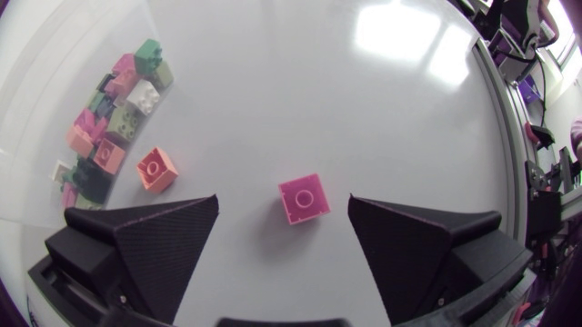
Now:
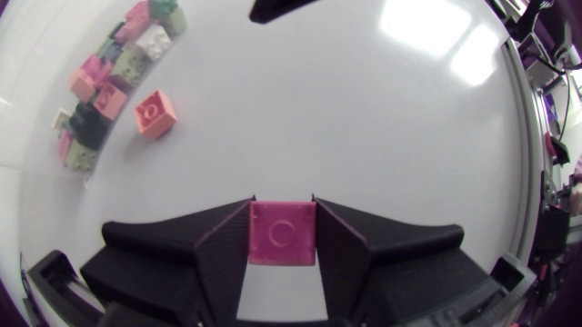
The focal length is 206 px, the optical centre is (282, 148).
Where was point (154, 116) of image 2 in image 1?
[156, 173]
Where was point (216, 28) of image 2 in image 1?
[202, 79]
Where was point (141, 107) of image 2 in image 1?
[142, 164]
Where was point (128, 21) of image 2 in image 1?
[116, 75]
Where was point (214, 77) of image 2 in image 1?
[207, 130]
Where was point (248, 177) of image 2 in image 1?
[252, 220]
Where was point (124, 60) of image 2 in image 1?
[118, 116]
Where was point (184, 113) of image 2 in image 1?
[183, 166]
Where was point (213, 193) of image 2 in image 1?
[222, 238]
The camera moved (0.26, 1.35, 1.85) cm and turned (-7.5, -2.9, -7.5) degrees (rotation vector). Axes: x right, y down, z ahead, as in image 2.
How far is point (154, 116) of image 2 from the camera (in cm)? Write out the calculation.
Match in image 1: (156, 173)
Lens distortion: too large to triangulate
Depth by eye ≈ 15.0 cm
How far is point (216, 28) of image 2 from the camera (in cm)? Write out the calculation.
Match in image 1: (202, 79)
Lens distortion: too large to triangulate
Depth by eye ≈ 20.0 cm
